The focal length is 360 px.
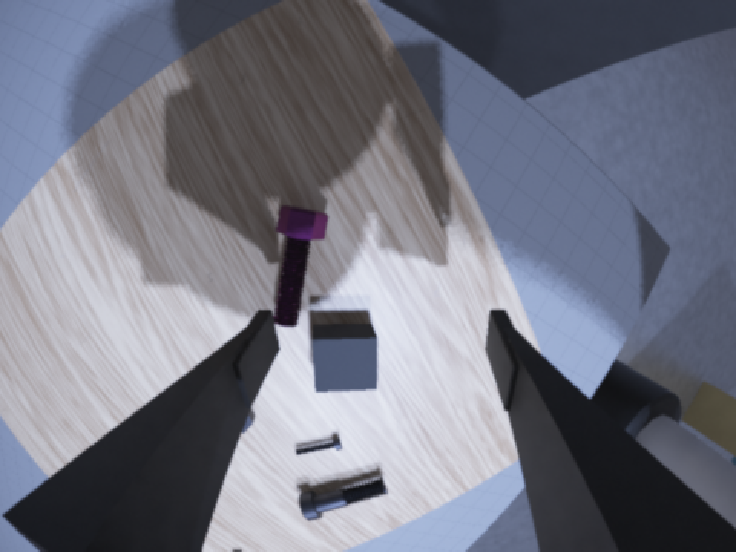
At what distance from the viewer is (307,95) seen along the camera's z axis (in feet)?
0.492

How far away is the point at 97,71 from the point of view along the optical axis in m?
0.132

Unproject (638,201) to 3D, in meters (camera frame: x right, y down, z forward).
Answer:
(1.125, -0.318, 1.192)

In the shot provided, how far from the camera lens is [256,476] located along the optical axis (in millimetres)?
188

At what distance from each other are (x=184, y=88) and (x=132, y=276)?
9.4 cm

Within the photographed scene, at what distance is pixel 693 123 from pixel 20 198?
7.167ft

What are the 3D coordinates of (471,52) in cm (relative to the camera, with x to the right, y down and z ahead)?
(18.8, -43.0, 58.2)

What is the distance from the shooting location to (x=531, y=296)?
186mm

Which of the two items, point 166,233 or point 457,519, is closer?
point 166,233

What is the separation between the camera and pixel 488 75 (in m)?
0.158

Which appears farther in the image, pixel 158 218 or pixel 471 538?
pixel 471 538

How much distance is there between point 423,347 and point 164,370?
13.9 cm

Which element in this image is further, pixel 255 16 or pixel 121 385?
pixel 121 385

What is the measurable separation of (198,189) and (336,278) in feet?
0.256

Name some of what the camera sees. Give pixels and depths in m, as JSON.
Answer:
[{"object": "bolt", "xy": [296, 258], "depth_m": 0.151}, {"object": "block", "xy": [345, 358], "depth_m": 0.157}]

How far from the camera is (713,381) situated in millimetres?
1562

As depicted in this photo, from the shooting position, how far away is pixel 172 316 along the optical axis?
163 mm

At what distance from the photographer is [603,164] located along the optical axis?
1.139m
